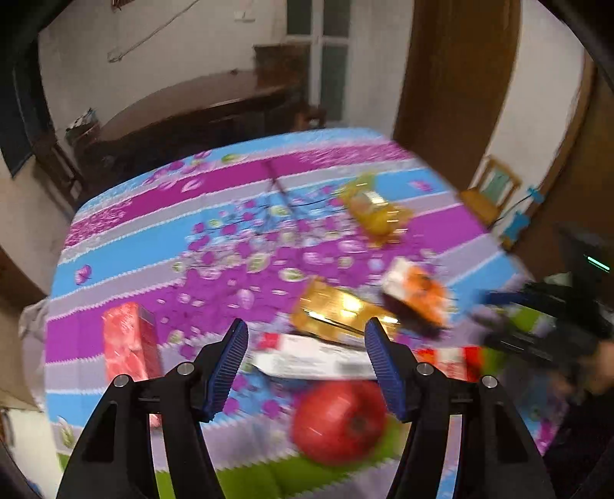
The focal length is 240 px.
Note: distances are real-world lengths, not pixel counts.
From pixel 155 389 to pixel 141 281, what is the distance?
24.9cm

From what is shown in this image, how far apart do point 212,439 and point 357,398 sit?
0.143 m

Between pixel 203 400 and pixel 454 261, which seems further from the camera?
pixel 454 261

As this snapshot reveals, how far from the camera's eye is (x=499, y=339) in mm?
154

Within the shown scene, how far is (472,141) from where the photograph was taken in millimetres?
1237

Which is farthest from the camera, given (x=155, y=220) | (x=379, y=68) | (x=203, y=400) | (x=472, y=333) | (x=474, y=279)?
(x=379, y=68)

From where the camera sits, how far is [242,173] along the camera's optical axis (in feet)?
1.273

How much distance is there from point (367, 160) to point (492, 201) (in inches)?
48.71

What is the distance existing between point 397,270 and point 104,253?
0.428m

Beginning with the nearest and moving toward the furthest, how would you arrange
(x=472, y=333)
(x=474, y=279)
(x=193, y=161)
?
(x=472, y=333), (x=474, y=279), (x=193, y=161)

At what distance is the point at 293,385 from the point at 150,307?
18.9cm

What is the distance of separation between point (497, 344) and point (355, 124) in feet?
8.403

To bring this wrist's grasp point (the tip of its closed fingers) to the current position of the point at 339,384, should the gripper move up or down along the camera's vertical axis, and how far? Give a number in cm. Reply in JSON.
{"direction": "down", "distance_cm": 5.2}

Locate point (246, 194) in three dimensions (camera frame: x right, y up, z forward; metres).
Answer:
(-0.095, 0.105, 0.352)

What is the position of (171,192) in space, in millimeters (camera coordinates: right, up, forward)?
(-241, 123, 358)

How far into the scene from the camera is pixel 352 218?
0.327 meters

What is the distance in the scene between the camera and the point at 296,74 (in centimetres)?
146.7

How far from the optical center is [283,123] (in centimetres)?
127.1

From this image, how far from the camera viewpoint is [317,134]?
1.619 feet

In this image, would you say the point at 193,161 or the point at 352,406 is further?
the point at 193,161

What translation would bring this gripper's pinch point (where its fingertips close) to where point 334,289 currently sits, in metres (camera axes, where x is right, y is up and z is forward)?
(0.027, 0.008, 0.090)

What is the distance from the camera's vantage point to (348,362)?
15.6cm

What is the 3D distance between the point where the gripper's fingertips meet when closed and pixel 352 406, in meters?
0.069

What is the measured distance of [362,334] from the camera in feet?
0.645

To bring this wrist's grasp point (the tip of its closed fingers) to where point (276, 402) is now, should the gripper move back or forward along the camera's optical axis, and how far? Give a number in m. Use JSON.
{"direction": "forward", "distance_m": 0.057}

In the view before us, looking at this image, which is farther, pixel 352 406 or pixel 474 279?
pixel 474 279

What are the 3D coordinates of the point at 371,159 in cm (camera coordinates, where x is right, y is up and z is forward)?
(13.3, 20.6, 43.5)
